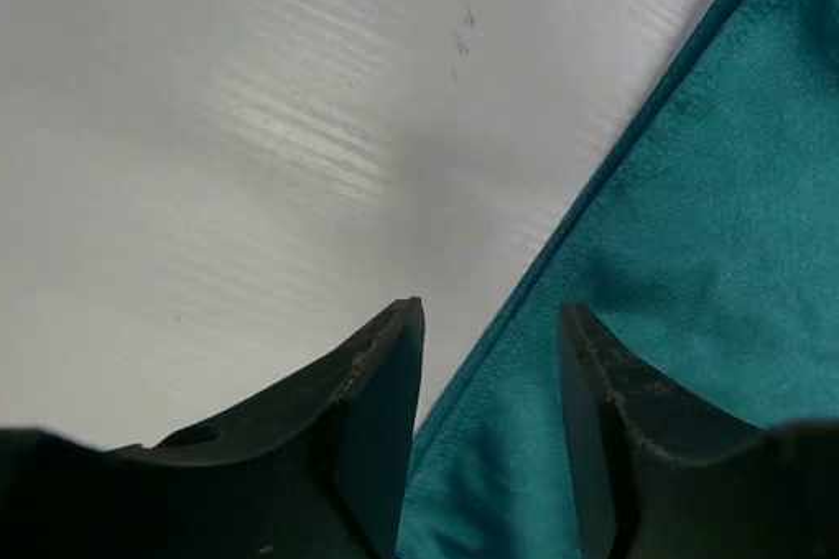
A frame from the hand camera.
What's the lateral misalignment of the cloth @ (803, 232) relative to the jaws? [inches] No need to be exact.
right by 4 inches
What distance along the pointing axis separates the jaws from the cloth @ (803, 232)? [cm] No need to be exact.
4 centimetres
